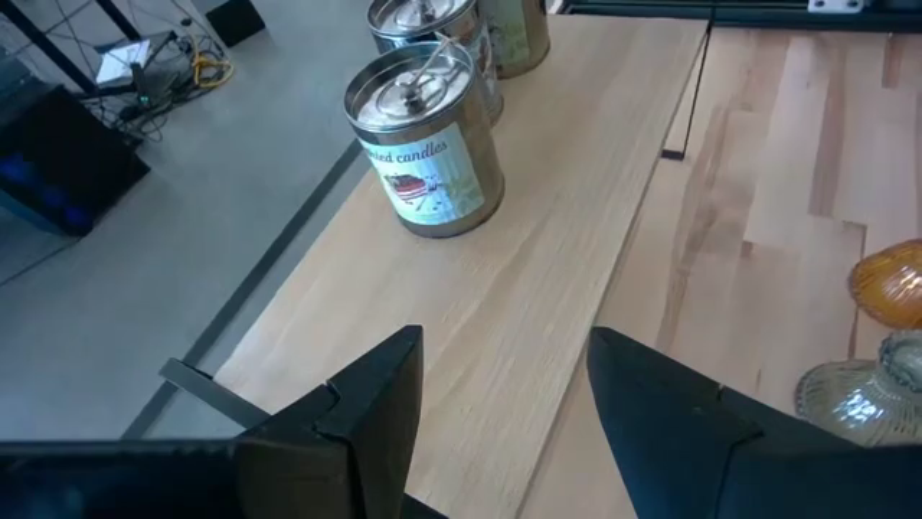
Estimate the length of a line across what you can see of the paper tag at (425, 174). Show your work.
Physical size ≈ 5.5 cm
Edge pixels: (385, 189), (470, 159)
Apparent size = √((470 - 385)² + (189 - 159)²) = 90 px
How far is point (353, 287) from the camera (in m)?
0.30
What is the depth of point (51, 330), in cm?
179.5
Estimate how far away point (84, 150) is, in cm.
199.3
